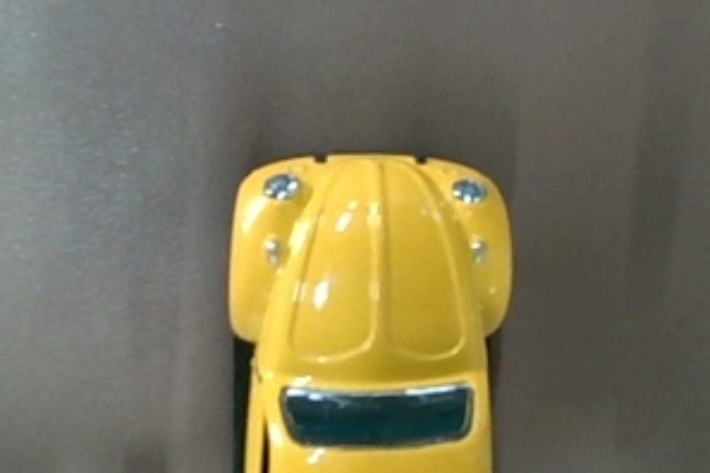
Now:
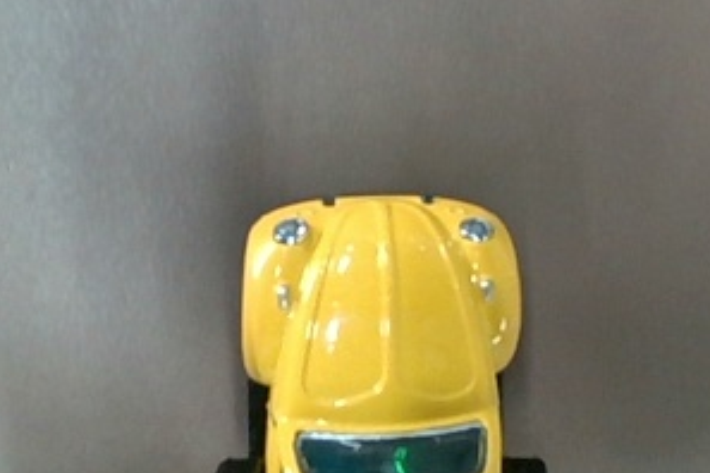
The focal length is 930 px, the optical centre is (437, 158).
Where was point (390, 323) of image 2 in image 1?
moved
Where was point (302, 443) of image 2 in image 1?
moved
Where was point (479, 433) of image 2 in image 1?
moved
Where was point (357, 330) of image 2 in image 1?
moved
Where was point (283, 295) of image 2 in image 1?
moved
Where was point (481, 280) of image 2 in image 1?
moved
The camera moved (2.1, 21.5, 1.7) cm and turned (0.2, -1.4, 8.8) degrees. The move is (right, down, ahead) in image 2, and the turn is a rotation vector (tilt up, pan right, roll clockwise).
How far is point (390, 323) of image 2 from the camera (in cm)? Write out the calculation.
In image 1: it moved, so can't triangulate
Depth: about 13.2 cm
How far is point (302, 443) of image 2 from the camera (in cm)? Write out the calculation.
In image 1: it moved, so can't triangulate
Depth: about 13.0 cm
